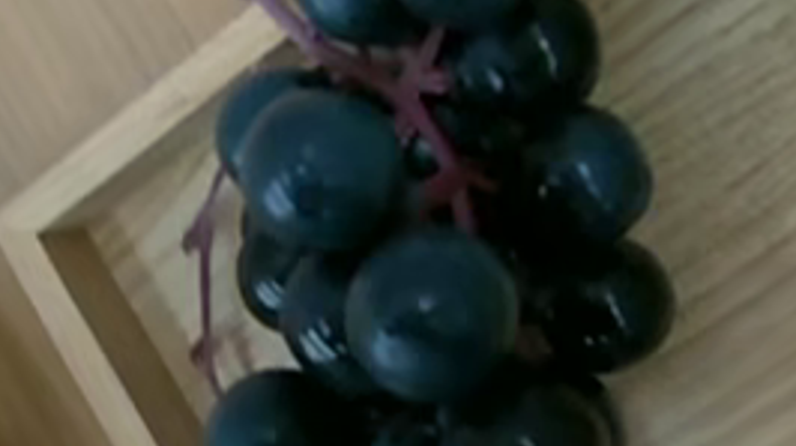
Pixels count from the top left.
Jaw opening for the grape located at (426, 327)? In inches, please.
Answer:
0.8
